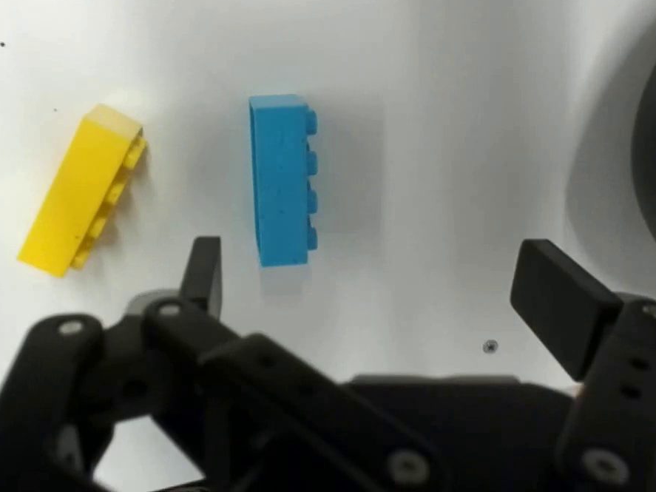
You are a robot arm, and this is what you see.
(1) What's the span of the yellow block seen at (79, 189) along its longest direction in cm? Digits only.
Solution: 7
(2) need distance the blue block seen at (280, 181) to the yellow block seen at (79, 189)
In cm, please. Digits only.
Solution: 8
